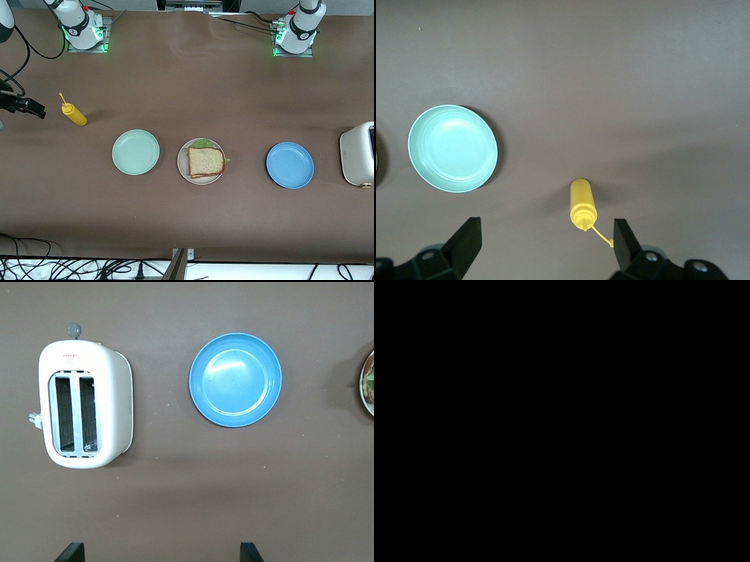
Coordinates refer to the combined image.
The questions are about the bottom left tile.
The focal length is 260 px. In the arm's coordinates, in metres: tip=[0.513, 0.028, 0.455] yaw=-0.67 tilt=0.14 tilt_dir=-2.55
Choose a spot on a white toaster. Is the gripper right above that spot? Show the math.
White toaster: pixel (86, 404)
Going straight down, the gripper lands at: (184, 430)
Error right in the image ≈ -0.170 m
Error up in the image ≈ 0.072 m
Image right, in the arm's axes = (cos(yaw), sin(yaw)) = (cos(-0.67), sin(-0.67)) = (0.784, -0.621)
Image up, in the arm's axes = (-sin(yaw), cos(yaw)) = (0.621, 0.784)
Move = error right × image right + error up × image up = -0.170 × (0.784, -0.621) + 0.072 × (0.621, 0.784) = (-0.089, 0.162) m
Target = tip + move = (0.513, 0.028) + (-0.089, 0.162) = (0.424, 0.190) m
Distance to move = √((-0.089)² + 0.162²) = 0.185 m
Lined up (within 0.02 m)? 0.185 ≥ 0.02, so no
